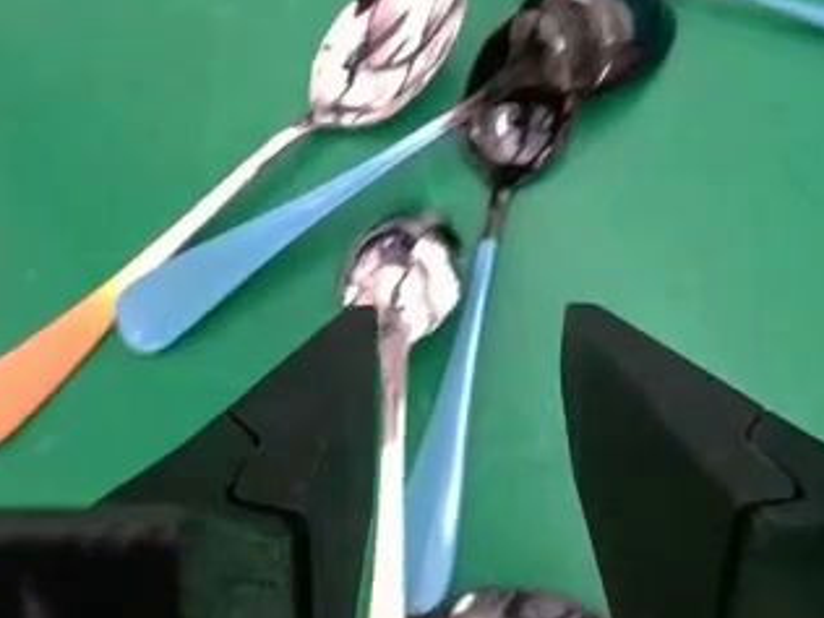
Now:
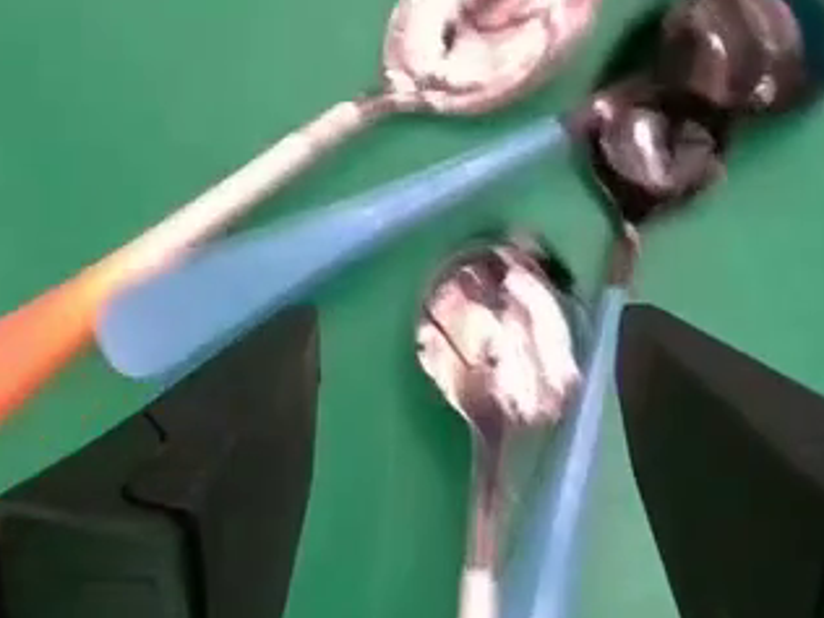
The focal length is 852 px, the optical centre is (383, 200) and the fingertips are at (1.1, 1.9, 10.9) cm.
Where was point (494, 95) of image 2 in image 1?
[388, 111]
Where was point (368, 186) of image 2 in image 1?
[307, 190]
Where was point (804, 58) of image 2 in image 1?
[637, 41]
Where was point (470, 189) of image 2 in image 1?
[381, 181]
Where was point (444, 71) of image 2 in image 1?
[350, 101]
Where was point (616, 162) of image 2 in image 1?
[482, 149]
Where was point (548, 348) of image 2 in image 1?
[440, 292]
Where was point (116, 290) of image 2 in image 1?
[130, 289]
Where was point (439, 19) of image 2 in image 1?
[341, 65]
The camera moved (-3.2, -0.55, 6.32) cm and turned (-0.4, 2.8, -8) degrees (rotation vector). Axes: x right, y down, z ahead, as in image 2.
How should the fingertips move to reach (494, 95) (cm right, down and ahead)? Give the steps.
Same point in image 1: (388, 111)
Lens distortion: small
With the camera's turn undone = (388, 111) rotated by (0.4, -2.8, 8) degrees = (359, 104)
Disparity in x = 359 - 494 = -135 px
Pixels from centre = 359 - 383 = -24 px
Depth = (focal length * move right - pixels from centre * move ahead) / disparity = (852 * (-3.2) - (-24) * 6.32) / (-135) = (-2726.4 - (-151.68)) / (-135) = -2574.72 / (-135) = 19.1 cm
Right of the camera = (x - centre x) * depth / focal length = (494 - 383) * 19.1 / 852 = 2.5 cm
Down from the camera = (y - centre y) * depth / focal length = (95 - 200) * 19.1 / 852 = -2.4 cm
From the fingertips = (right, down, depth) - fingertips = (2.5, -2.4, 19.1) - (1.1, 1.9, 10.9) = (1.4, -4.3, 8.2) cm
Would closing now pinch that exact spot? no
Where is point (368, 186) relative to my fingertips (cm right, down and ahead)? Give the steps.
Same point in image 1: (307, 190)
Lens distortion: small
With the camera's turn undone = (307, 190) rotated by (0.4, -2.8, 8) degrees = (268, 171)
Disparity in x = 268 - 368 = -100 px
Pixels from centre = 268 - 383 = -115 px
Depth = (focal length * move right - pixels from centre * move ahead) / disparity = (852 * (-3.2) - (-115) * 6.32) / (-100) = (-2726.4 - (-726.8)) / (-100) = -1999.6 / (-100) = 20.0 cm
Right of the camera = (x - centre x) * depth / focal length = (368 - 383) * 20.0 / 852 = -0.4 cm
Down from the camera = (y - centre y) * depth / focal length = (186 - 200) * 20.0 / 852 = -0.3 cm
From the fingertips = (right, down, depth) - fingertips = (-0.4, -0.3, 20.0) - (1.1, 1.9, 10.9) = (-1.5, -2.2, 9.1) cm
Would closing now pinch that exact spot? no
